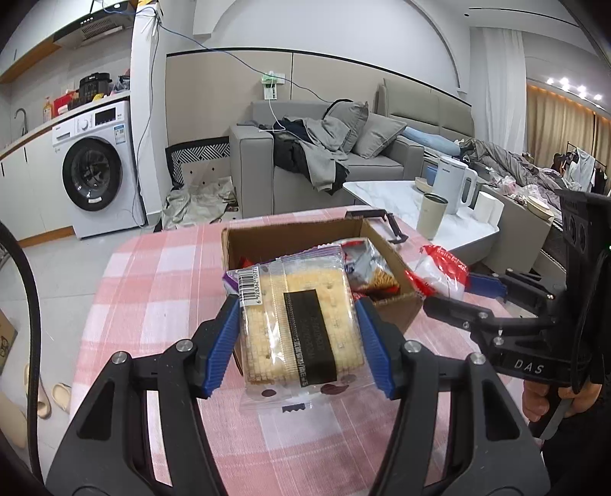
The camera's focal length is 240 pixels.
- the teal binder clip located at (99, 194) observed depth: No teal binder clip visible
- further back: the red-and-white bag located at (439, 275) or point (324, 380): The red-and-white bag located at (439, 275)
